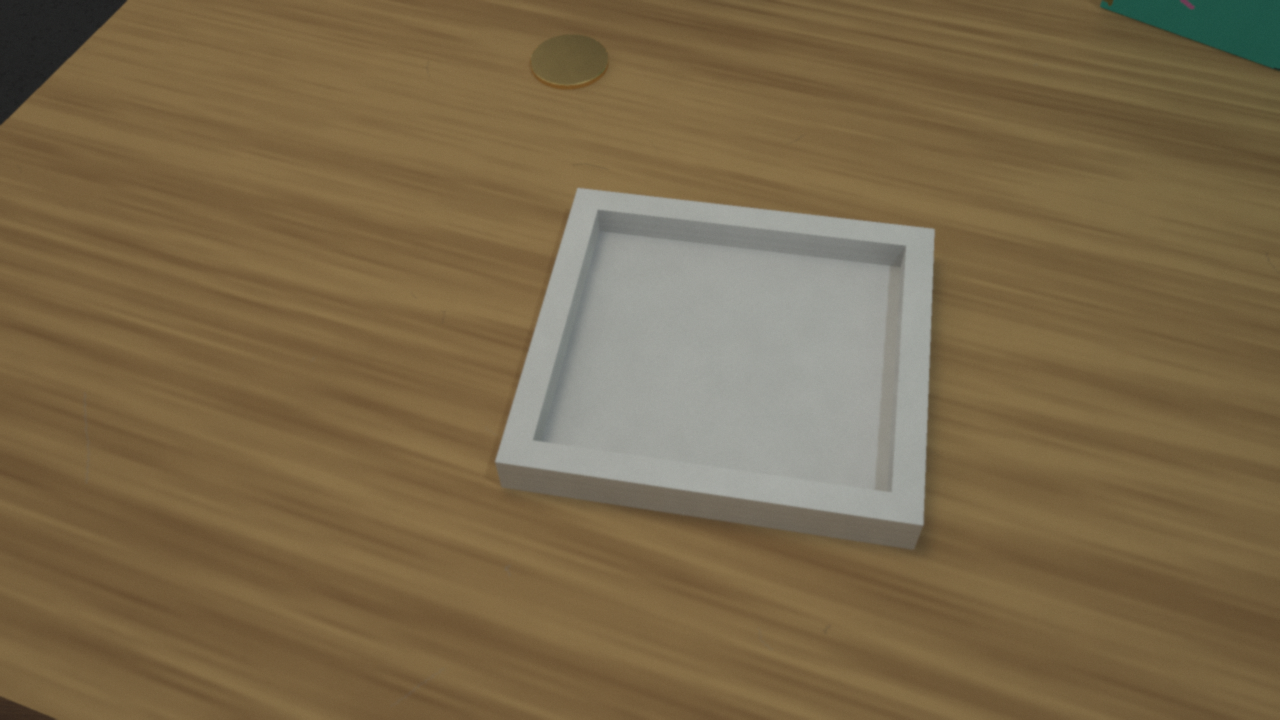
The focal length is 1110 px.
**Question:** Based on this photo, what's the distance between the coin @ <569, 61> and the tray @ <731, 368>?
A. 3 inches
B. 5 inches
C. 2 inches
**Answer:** B.

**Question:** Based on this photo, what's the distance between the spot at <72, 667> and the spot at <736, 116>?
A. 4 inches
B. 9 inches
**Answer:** B.

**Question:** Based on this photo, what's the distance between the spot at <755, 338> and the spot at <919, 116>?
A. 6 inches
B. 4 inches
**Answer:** B.

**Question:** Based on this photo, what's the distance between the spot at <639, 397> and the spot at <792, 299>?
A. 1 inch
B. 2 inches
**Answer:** B.

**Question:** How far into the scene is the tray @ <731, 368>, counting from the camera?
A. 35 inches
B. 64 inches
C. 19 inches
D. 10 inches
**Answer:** D.

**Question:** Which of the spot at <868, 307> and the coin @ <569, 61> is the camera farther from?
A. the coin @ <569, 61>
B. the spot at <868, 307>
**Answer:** A.

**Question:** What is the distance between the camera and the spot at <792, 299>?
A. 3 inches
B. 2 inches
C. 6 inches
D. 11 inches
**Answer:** D.

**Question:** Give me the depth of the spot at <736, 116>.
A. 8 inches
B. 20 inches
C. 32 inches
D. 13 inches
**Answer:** D.

